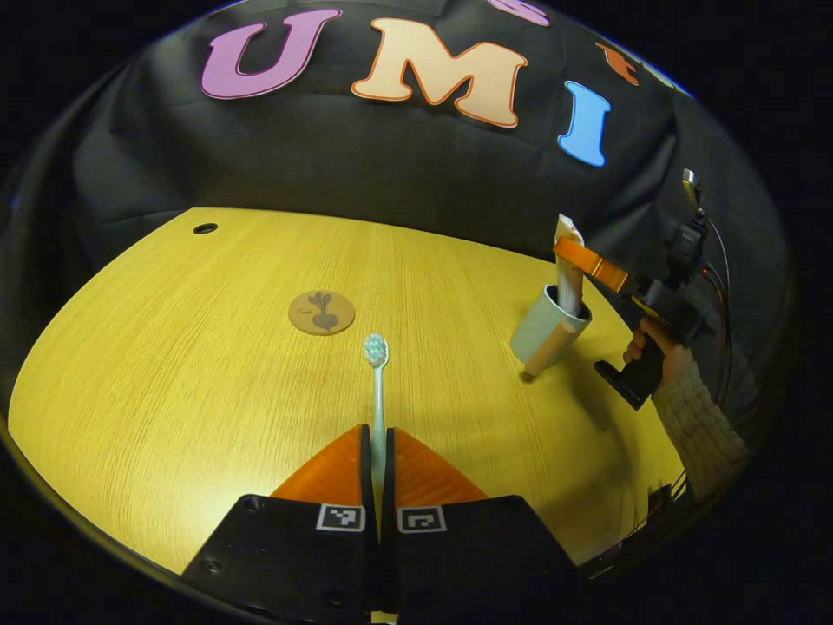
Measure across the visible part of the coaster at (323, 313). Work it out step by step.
Physical size ≈ 8.4 cm
Opposite edges: (288, 312), (354, 312)
Size in pixels = 354 − 288 = 66 px
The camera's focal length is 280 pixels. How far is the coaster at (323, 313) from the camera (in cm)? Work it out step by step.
Depth = focal length × physical size / size in pixels = 280 × 8.4 / 66 = 35.6 cm
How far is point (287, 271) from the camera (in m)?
0.402
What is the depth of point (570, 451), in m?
0.225
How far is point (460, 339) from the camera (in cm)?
34.3
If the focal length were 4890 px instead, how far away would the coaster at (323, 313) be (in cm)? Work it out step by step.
Depth = focal length × physical size / size in pixels = 4890 × 8.4 / 66 = 622.4 cm
